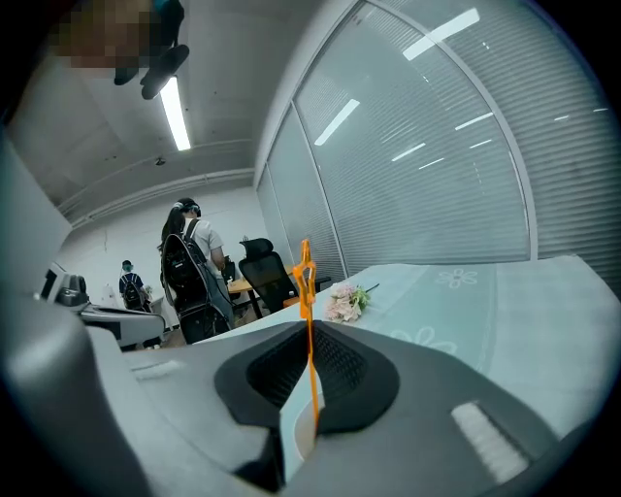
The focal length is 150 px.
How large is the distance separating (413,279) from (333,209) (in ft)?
2.554

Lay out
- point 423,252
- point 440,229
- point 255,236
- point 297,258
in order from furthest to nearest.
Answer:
point 255,236, point 297,258, point 423,252, point 440,229

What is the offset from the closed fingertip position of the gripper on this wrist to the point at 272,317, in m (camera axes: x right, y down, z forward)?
(-0.154, 0.237, 0.451)

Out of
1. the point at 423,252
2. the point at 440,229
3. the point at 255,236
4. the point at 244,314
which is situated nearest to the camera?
the point at 440,229

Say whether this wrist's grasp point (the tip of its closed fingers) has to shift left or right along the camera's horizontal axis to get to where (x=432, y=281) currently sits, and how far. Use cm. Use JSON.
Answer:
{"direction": "right", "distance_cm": 45.7}

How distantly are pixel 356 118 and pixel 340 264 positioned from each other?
106.3cm

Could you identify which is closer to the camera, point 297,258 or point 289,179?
point 289,179

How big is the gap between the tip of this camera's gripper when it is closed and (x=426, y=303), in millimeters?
434

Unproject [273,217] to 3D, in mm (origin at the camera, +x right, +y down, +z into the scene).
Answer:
(-677, -519, 2522)

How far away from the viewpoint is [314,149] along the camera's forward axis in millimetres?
1088

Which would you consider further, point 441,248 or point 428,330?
point 441,248

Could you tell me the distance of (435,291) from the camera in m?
0.382

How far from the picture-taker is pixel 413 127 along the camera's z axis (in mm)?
473

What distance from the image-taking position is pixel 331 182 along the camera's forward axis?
105.5cm

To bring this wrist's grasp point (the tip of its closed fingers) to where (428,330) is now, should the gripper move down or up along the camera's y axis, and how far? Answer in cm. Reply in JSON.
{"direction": "down", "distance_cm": 13.6}

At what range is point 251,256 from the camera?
43.43 inches

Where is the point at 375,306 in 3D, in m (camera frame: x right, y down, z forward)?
(0.211, 0.193, 0.438)

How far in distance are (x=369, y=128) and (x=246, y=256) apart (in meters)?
1.164

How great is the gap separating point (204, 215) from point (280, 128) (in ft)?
8.131

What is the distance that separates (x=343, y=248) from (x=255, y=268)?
704 mm

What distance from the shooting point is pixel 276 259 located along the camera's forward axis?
1379mm

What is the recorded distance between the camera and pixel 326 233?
1279mm

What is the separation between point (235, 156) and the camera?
2888 mm

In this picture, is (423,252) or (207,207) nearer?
(423,252)

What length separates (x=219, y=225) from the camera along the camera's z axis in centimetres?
288.6

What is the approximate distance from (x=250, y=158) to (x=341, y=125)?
283.6cm

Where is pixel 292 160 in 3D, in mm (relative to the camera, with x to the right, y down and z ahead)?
(-203, -932, 1439)
